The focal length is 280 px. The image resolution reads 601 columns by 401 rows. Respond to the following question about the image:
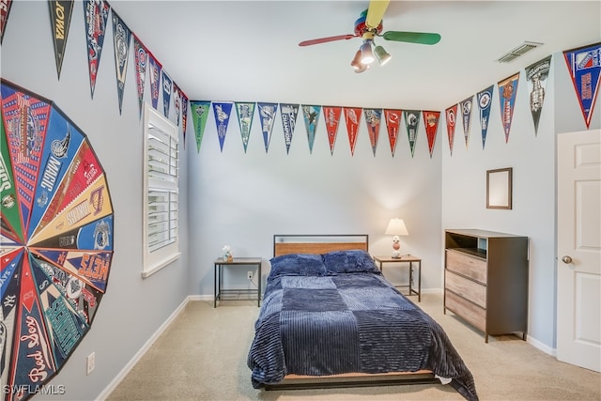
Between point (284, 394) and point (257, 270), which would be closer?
point (284, 394)

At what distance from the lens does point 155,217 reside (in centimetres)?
306

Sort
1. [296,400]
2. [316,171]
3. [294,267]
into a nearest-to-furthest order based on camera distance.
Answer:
[296,400] → [294,267] → [316,171]

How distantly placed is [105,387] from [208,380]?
2.31 ft

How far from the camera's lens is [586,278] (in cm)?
241

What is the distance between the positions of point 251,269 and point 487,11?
371 cm

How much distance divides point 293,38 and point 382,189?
2585 mm

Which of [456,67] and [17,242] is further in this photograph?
[456,67]

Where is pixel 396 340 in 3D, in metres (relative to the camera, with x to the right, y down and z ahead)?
(0.72, 1.04, 2.11)

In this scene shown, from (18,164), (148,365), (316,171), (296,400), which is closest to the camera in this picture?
(18,164)

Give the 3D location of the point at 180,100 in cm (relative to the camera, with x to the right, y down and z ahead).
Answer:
(-154, -128, 364)

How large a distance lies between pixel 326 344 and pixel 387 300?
788 millimetres

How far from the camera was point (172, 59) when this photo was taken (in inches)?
110

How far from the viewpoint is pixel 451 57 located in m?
2.70

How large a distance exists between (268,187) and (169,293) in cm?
184

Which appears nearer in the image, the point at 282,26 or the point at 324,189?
the point at 282,26

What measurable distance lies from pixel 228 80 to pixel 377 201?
262 centimetres

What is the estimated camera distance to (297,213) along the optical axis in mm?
4156

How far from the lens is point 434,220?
4.38m

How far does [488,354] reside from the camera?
264 cm

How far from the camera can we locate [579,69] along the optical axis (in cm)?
253

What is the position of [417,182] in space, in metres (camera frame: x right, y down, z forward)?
(1.79, -0.27, 4.34)

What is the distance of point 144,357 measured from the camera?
254cm
